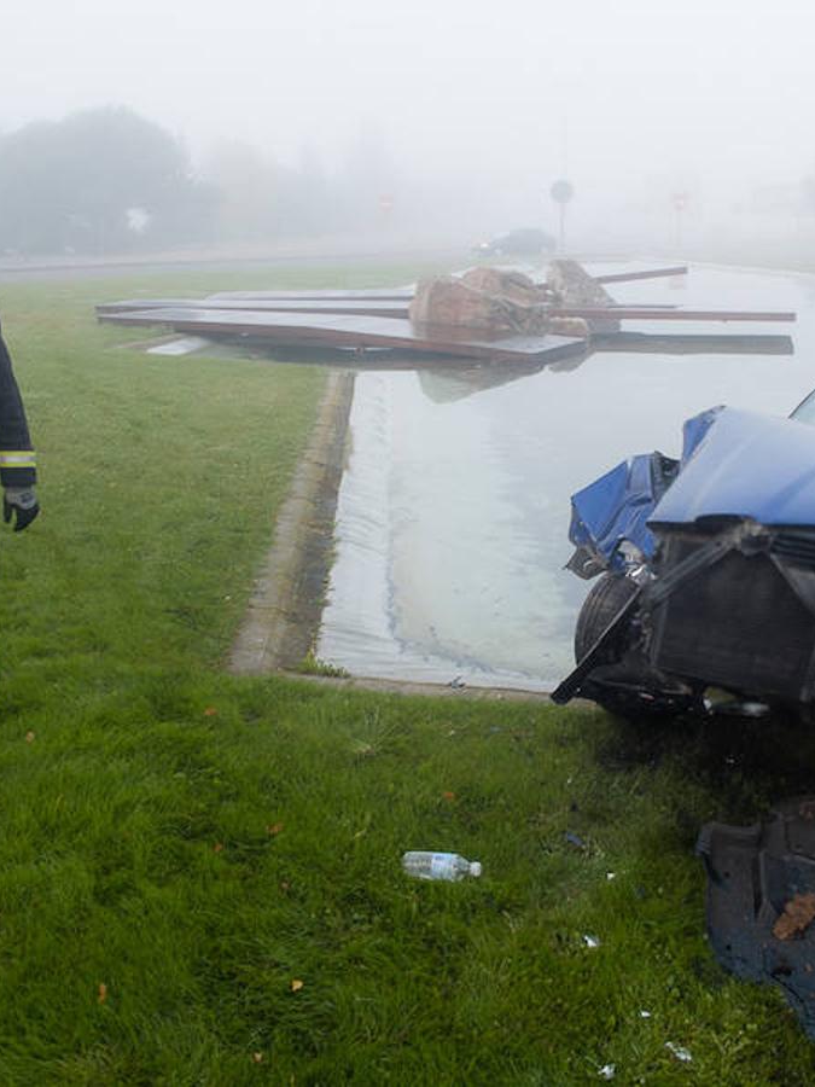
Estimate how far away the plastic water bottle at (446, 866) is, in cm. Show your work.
Opposite edges: (400, 865), (482, 868)
Actual span: about 24.6 cm
Span in the image = sqrt((482 - 400)^2 + (868 - 865)^2) = 82 px
Focal length: about 1110 px
Depth = focal length * actual span / span in the image = 1110 * 24.6 / 82 = 333.0 cm
